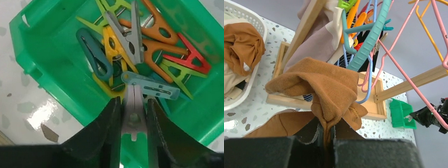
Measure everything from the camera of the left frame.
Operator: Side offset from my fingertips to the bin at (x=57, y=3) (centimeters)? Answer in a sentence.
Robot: The lateral shift required before the jaws line up with the bin at (x=57, y=3) is 6.4 cm left.
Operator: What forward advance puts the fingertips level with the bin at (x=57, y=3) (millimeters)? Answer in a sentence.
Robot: The axial distance from the jaws to the bin at (x=57, y=3) is 92 mm.
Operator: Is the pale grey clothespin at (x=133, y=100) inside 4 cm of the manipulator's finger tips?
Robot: Yes.
